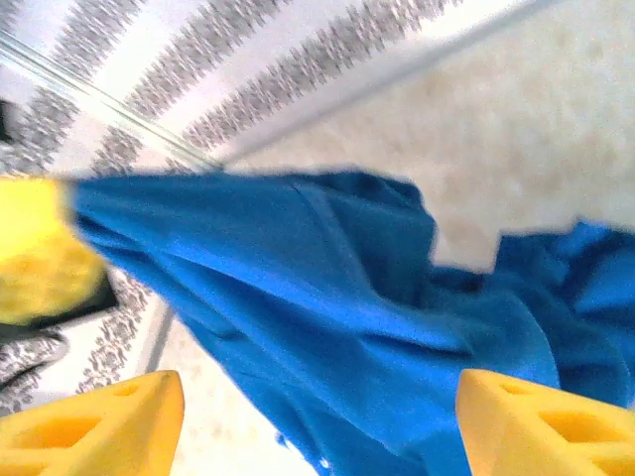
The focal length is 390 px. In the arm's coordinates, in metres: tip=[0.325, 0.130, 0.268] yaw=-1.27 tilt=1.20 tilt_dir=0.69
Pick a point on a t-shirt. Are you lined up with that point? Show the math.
T-shirt: at (317, 288)
Where the gripper would land if lowered straight down: (608, 456)
Offset right in the picture ≈ -0.014 m
Offset up in the picture ≈ 0.037 m
Picture right, in the arm's axes = (cos(yaw), sin(yaw)) = (cos(-1.27), sin(-1.27)) = (0.296, -0.955)
Picture up, in the arm's axes = (-sin(yaw), cos(yaw)) = (0.955, 0.296)
Move = offset right · picture right + offset up · picture up = -0.014 · (0.296, -0.955) + 0.037 · (0.955, 0.296) = (0.031, 0.024) m
Goal = tip + move = (0.325, 0.130) + (0.031, 0.024) = (0.356, 0.154) m
Length of the move = √(0.031² + 0.024²) = 0.039 m
Lined up (within 0.02 m)? 0.039 ≥ 0.02, so no
